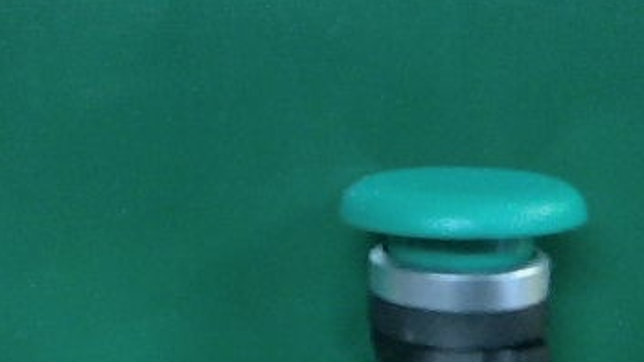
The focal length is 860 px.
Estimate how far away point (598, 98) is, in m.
0.148
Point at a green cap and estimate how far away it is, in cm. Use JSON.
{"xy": [462, 219], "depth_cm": 13.2}
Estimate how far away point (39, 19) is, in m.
0.146
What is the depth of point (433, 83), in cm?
14.8
